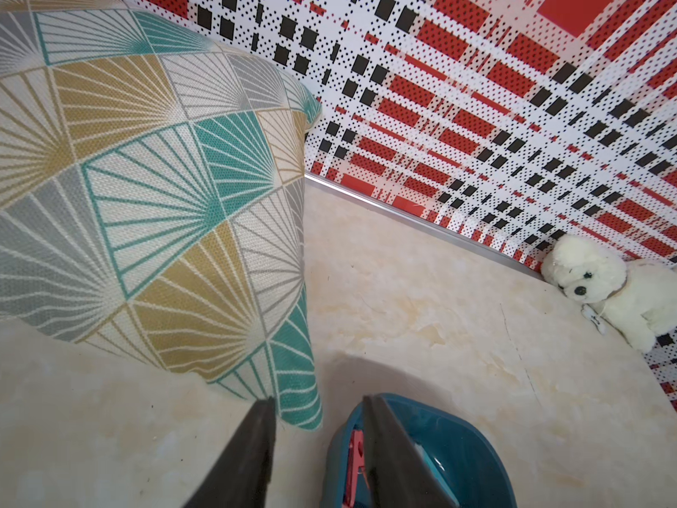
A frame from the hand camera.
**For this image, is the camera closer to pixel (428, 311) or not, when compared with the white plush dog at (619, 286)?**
Yes.

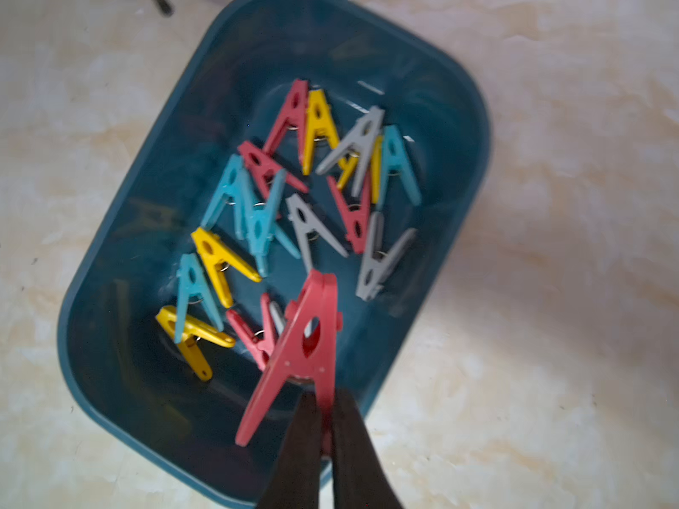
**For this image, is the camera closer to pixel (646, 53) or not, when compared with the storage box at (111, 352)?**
No.

